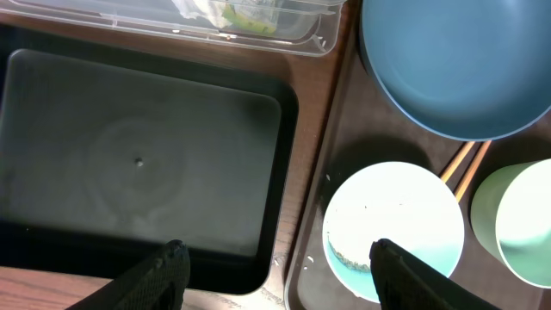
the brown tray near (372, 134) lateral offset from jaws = 9.6 cm right
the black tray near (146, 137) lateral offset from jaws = 12.4 cm left
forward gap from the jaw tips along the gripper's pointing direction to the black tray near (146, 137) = 17.5 cm
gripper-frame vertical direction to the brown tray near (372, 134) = down
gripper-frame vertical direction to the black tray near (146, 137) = down
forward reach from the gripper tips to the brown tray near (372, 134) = 19.3 cm
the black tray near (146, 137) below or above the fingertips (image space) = above
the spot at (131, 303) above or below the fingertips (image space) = below
